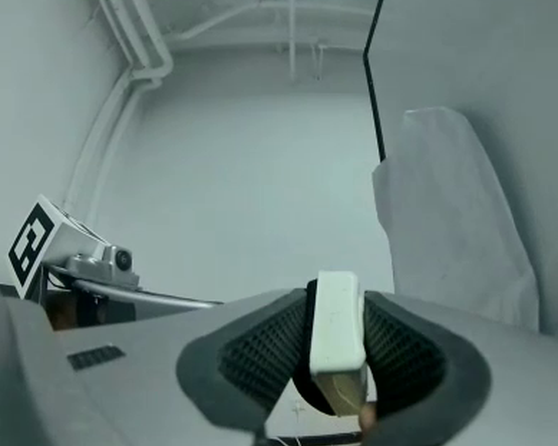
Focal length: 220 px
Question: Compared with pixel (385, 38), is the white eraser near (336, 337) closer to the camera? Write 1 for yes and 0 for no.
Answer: 1

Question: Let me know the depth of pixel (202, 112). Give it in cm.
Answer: about 185.1 cm

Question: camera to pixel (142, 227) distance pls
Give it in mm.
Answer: about 1670 mm

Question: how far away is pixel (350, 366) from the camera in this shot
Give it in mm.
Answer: about 84 mm

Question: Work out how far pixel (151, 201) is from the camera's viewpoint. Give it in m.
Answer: about 1.706 m

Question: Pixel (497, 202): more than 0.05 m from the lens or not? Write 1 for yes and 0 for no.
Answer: 1

